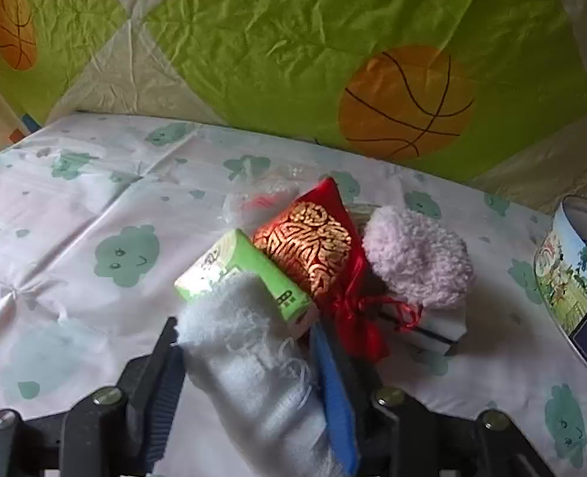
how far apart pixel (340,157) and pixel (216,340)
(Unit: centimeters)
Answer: Roughly 35.2 cm.
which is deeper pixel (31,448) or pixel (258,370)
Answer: Pixel (258,370).
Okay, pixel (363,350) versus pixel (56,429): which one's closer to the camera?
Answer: Pixel (56,429).
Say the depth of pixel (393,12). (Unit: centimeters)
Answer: Roughly 29.5 cm.
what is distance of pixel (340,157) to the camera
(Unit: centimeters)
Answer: Roughly 41.8 cm.
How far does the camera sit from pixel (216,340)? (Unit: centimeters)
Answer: Roughly 9.8 cm.
